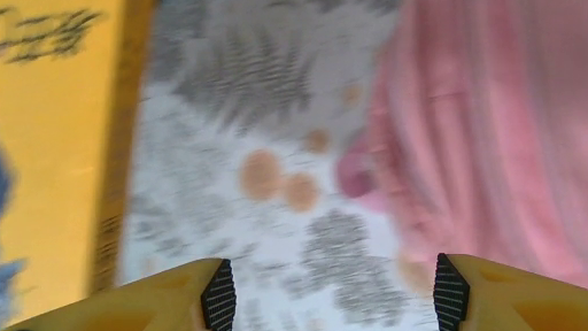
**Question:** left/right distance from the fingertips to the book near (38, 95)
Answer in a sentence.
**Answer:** Lining my fingers up with the book near (38, 95) takes a sideways move of 0.091 m left.

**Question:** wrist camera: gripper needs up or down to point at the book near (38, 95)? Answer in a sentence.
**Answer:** Going by the hand-eye camera, the hand must shift toward the book near (38, 95) up.

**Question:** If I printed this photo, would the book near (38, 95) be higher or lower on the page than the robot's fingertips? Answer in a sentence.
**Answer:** In the photo, the book near (38, 95) appears higher than the robot's fingertips.

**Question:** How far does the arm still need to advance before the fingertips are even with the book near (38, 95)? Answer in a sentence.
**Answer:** Along the gripper's pointing direction, the book near (38, 95) lies ahead of the fingertips by 0.058 m.

